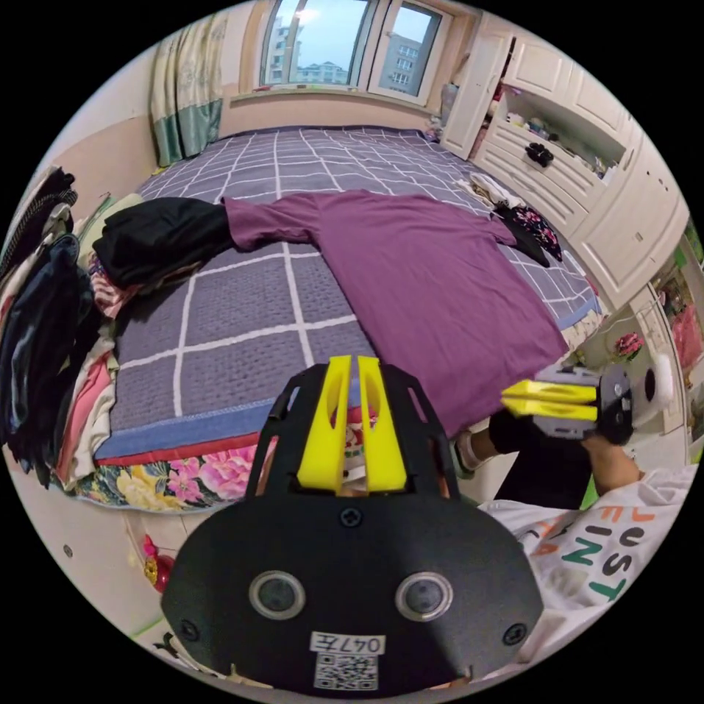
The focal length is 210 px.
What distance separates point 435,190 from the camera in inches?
27.25

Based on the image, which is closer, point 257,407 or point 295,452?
point 295,452

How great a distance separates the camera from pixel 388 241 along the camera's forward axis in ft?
1.427

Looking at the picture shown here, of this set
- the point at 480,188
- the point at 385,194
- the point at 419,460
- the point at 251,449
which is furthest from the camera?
the point at 480,188

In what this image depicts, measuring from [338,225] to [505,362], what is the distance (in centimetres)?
46.2

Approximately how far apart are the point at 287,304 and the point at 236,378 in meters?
0.139

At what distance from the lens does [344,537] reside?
0.132 ft

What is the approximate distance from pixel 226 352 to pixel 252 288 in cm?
12.1

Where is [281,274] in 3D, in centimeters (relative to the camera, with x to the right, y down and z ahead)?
(-12.6, -13.9, 34.2)

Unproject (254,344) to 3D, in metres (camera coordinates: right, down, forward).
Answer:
(-0.139, -0.011, 0.274)

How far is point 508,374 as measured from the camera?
33.1 cm

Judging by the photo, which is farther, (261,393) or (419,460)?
(261,393)

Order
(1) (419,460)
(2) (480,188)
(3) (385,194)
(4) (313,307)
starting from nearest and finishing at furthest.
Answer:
(1) (419,460)
(4) (313,307)
(3) (385,194)
(2) (480,188)

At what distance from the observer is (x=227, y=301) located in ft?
0.993

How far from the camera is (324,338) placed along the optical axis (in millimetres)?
302

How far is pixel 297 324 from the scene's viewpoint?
0.303 metres

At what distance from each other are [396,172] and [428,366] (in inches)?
37.82

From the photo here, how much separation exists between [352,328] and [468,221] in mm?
667

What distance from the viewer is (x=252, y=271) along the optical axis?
33.7 centimetres

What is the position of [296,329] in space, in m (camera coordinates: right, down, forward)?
(-0.083, -0.034, 0.298)

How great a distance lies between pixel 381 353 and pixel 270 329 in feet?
0.547

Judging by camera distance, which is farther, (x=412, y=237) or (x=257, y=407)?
(x=412, y=237)

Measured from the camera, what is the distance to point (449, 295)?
0.385 meters
